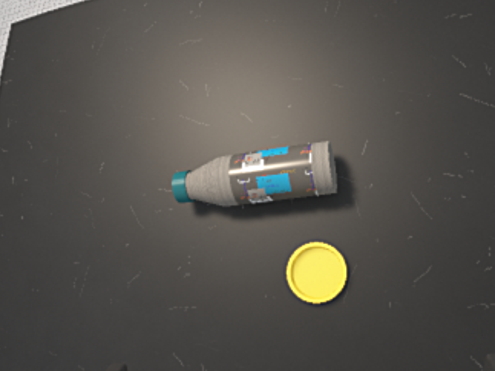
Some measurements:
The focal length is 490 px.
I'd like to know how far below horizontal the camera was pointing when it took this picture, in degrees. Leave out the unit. 69
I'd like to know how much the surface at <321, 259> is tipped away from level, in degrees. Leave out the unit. 0
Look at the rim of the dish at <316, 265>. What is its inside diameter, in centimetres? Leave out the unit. 4.8
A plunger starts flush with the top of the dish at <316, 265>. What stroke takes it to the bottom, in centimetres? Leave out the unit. 0.7
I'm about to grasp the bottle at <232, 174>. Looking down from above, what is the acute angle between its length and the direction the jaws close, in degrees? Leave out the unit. 3
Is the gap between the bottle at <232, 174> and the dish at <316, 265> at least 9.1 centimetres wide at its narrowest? no
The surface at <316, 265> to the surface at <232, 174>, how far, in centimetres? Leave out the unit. 11.2
